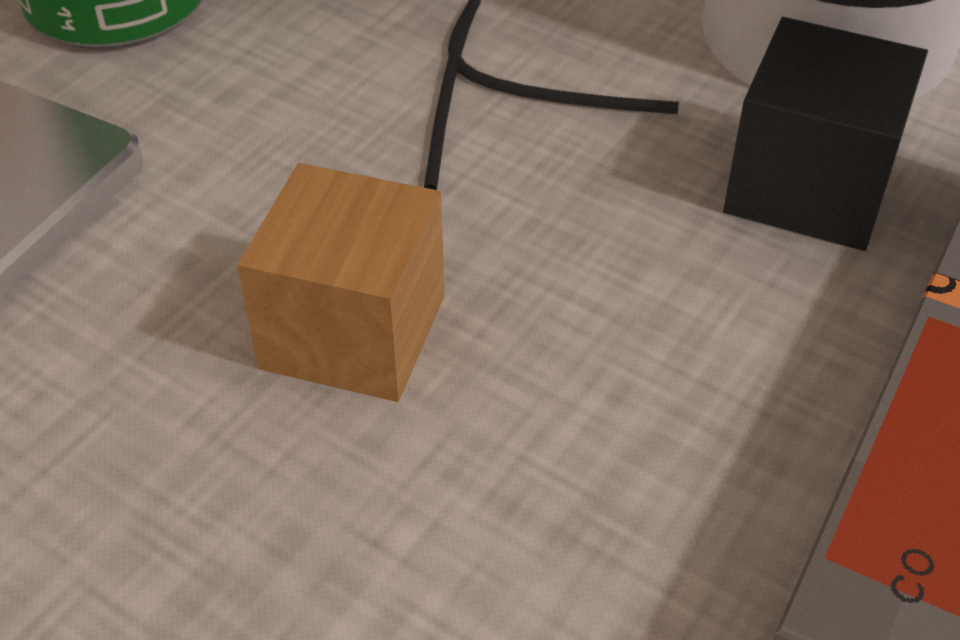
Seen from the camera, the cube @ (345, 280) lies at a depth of 32 centimeters.
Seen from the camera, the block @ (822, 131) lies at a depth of 36 centimeters.
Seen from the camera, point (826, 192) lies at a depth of 37 centimeters.
